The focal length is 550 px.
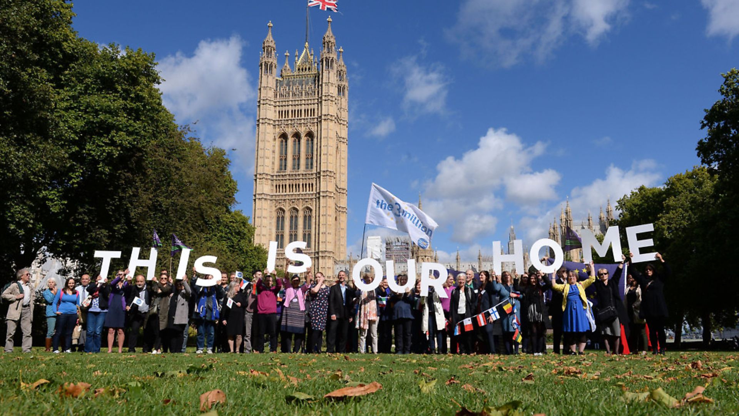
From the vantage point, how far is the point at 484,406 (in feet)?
8.68

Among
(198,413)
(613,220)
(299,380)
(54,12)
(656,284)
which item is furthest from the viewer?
(613,220)

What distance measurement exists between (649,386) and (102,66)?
22477 mm

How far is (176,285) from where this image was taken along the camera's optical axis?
474 inches

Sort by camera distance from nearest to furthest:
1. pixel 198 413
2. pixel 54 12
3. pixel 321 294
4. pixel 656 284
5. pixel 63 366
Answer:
pixel 198 413, pixel 63 366, pixel 656 284, pixel 321 294, pixel 54 12

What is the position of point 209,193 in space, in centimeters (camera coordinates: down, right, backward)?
(-71, -807, -2766)

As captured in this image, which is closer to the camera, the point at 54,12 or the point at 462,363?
the point at 462,363

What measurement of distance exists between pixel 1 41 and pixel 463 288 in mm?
13918

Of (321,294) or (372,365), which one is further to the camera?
(321,294)

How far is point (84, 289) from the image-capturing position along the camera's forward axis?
1227 cm

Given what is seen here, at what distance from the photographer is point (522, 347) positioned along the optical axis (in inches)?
556

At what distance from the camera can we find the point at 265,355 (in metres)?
9.19

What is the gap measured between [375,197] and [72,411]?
13.1 meters

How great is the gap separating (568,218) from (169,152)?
6281 centimetres

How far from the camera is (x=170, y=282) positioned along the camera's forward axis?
1212 cm

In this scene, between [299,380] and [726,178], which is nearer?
[299,380]

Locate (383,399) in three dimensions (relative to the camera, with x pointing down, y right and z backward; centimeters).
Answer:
(104, 8, -297)

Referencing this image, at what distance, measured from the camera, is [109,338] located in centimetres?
1189

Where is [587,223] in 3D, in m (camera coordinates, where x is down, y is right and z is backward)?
(2.13, 29.81, -74.94)

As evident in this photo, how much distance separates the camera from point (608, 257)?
37.3m

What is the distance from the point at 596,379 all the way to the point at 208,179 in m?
23.2

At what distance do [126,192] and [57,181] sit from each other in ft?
7.96

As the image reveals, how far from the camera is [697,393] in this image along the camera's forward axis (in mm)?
3152
